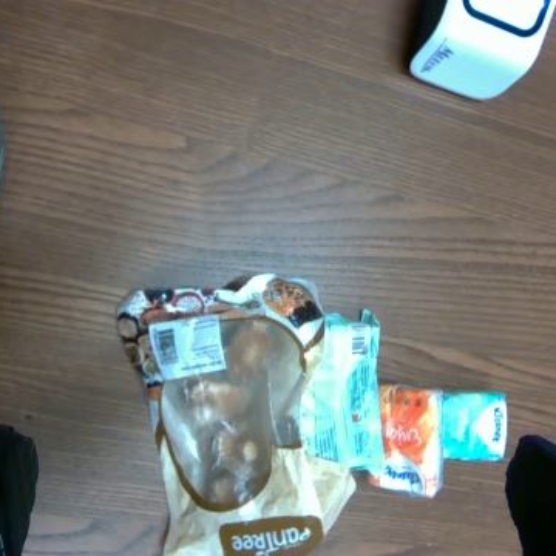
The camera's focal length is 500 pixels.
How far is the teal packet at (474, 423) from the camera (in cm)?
40.2
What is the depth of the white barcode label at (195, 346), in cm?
34.8
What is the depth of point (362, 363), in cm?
38.4
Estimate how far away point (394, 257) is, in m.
0.42
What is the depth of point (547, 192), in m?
0.47
